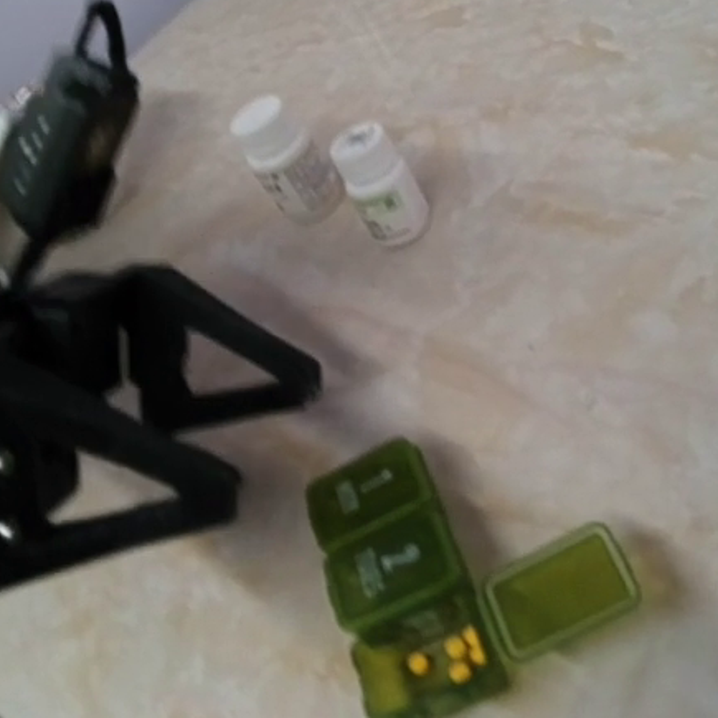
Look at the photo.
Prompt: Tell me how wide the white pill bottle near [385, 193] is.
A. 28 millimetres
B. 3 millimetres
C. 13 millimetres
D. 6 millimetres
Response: A. 28 millimetres

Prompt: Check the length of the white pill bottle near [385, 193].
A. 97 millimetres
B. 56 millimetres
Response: B. 56 millimetres

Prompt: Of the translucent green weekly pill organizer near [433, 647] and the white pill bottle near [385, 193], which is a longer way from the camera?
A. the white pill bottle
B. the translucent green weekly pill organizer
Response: A. the white pill bottle

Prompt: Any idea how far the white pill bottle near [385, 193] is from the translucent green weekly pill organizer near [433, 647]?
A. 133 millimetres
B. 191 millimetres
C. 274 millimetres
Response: B. 191 millimetres

